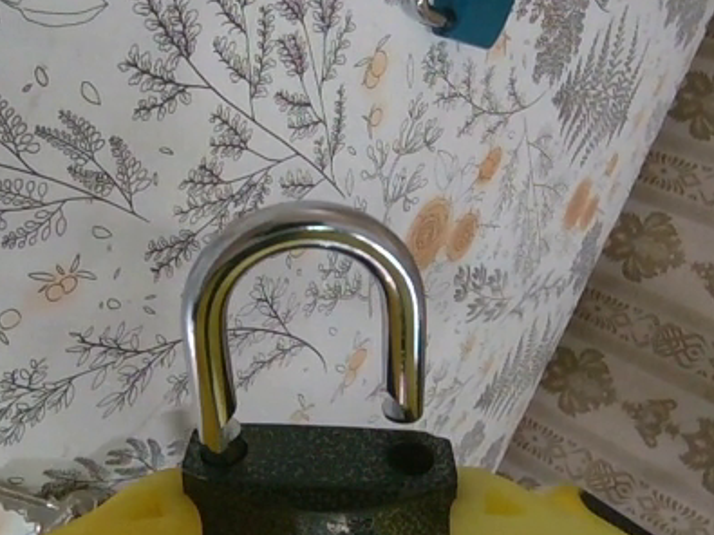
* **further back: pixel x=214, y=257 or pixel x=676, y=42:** Pixel x=676, y=42
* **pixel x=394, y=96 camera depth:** 26.1 centimetres
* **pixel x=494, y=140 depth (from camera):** 35.1 centimetres
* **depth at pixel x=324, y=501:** 8.1 centimetres
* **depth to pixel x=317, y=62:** 21.9 centimetres
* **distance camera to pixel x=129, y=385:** 21.0 centimetres
